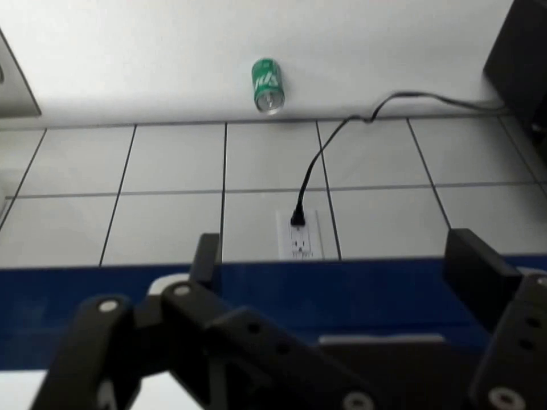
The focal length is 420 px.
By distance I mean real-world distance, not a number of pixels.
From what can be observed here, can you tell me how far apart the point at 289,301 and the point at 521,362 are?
8.24 inches

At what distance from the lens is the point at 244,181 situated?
32.15 inches

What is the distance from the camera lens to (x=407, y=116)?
37.09 inches

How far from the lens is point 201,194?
0.792m

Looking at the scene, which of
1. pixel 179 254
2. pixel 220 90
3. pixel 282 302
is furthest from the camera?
pixel 220 90

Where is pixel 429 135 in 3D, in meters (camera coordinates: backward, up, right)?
(-0.914, 0.150, 0.336)

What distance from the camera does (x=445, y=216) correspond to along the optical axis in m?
0.772

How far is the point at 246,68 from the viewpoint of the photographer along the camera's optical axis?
0.825m

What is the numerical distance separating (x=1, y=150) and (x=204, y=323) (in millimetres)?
958

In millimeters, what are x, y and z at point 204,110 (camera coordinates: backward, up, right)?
(-898, 205, -150)

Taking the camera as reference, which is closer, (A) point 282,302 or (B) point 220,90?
(A) point 282,302

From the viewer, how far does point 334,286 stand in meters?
0.290

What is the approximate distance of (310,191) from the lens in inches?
31.58

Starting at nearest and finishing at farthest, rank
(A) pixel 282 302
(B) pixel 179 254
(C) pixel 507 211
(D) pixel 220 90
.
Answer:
1. (A) pixel 282 302
2. (B) pixel 179 254
3. (C) pixel 507 211
4. (D) pixel 220 90

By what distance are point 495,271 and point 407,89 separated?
0.827m

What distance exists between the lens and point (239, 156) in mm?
861

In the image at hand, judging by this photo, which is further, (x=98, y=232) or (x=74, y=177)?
(x=74, y=177)

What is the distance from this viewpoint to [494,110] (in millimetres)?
938

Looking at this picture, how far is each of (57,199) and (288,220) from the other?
0.442m

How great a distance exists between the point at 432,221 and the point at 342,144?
0.247 metres

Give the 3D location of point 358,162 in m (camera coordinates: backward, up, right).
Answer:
(-0.860, 0.088, 0.173)

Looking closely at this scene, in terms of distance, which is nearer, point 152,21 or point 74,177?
point 152,21

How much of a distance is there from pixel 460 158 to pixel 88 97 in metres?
0.785
